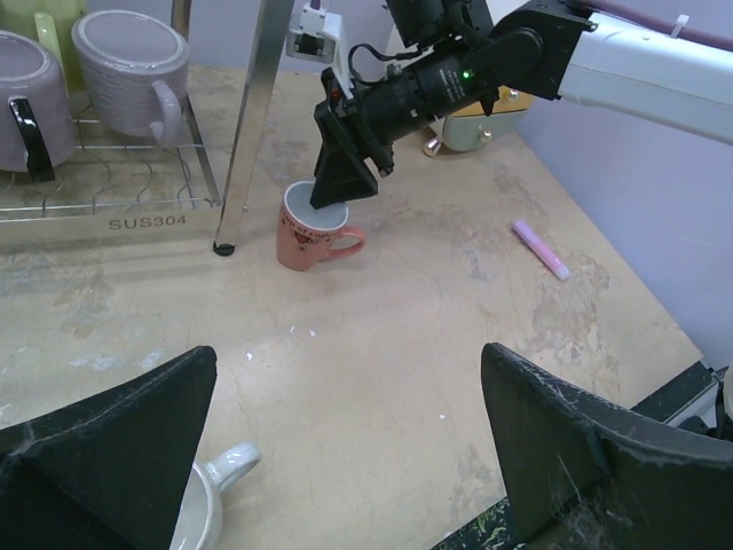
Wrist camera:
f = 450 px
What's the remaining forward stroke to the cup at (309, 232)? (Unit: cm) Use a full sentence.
Only counting the approach direction, the cup at (309, 232) is forward of the fingertip plane by 25.3 centimetres.

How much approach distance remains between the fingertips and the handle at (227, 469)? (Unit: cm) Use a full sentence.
Depth-wise, along the approach, the handle at (227, 469) lies in front of the fingers by 2.6 centimetres.

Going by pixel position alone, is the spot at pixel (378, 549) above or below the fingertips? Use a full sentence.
The spot at pixel (378, 549) appears below the fingertips in the frame.

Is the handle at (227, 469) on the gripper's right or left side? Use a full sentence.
With respect to the fingers, the handle at (227, 469) is located on the left.

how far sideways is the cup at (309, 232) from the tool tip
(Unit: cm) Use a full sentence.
The arm's lateral step to align the jaws with the cup at (309, 232) is 5.2 centimetres left.

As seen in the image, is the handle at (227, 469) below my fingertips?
Yes.

